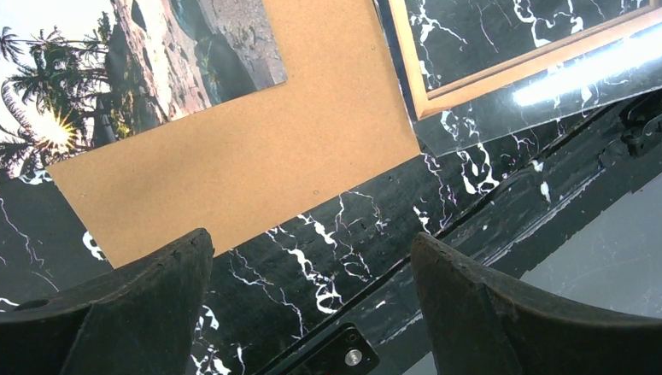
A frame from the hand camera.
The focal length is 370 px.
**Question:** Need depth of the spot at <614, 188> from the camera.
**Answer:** I'd say 48.5 centimetres.

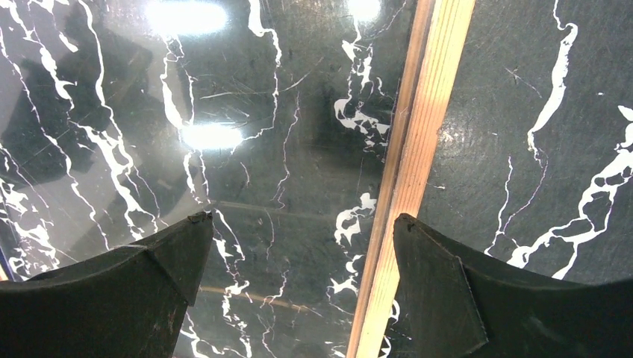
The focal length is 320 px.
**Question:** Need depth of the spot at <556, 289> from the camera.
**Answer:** I'd say 5.0 centimetres.

